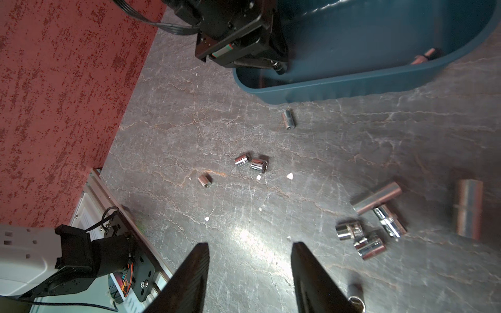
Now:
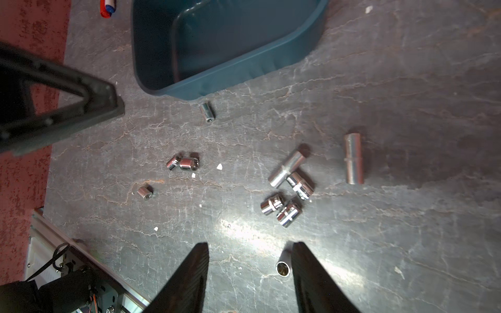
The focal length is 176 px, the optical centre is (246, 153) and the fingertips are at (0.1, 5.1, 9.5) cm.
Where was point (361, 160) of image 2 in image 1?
[480, 212]
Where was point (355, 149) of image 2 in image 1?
[473, 198]
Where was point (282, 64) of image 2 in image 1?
[388, 90]
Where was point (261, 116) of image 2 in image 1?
[349, 137]
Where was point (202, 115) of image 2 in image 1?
[281, 122]
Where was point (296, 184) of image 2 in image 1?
[386, 218]
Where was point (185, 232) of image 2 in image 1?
[238, 231]
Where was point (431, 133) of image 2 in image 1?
out of view
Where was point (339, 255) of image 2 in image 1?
[426, 312]
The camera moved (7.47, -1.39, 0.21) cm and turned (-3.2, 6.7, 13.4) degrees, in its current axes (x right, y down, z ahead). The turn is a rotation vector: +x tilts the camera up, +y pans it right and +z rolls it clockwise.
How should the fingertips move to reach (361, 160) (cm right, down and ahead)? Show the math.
Match in image 1: (480, 212)
Lens distortion: small
With the camera's turn undone = (480, 212) rotated by (3.2, -6.7, -13.4) degrees = (434, 149)
Shift in x = 434 - 361 = 73 px
Pixels from centre = 434 - 246 = 188 px
Depth = (focal length * move right - pixels from centre * move ahead) / shift = (176 * 7.47 - 188 * 0.21) / 73 = (1314.72 - 39.48) / 73 = 1275.24 / 73 = 17.5 cm
Right of the camera = (x - centre x) * depth / focal length = (361 - 246) * 17.5 / 176 = 11.4 cm
Down from the camera = (y - centre y) * depth / focal length = (160 - 153) * 17.5 / 176 = 0.7 cm
Offset = (right, down, depth) - fingertips = (11.4, 0.7, 17.5) - (0.1, 5.1, 9.5) = (11.3, -4.4, 8.0) cm
Between the fingers? no
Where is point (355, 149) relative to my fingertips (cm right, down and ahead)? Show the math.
Match in image 1: (473, 198)
Lens distortion: small
With the camera's turn undone = (473, 198) rotated by (3.2, -6.7, -13.4) degrees = (427, 138)
Shift in x = 427 - 355 = 72 px
Pixels from centre = 427 - 246 = 181 px
Depth = (focal length * move right - pixels from centre * move ahead) / shift = (176 * 7.47 - 181 * 0.21) / 72 = (1314.72 - 38.01) / 72 = 1276.71 / 72 = 17.7 cm
Right of the camera = (x - centre x) * depth / focal length = (355 - 246) * 17.7 / 176 = 11.0 cm
Down from the camera = (y - centre y) * depth / focal length = (149 - 153) * 17.7 / 176 = -0.4 cm
Offset = (right, down, depth) - fingertips = (11.0, -0.4, 17.7) - (0.1, 5.1, 9.5) = (10.9, -5.5, 8.2) cm
Between the fingers? no
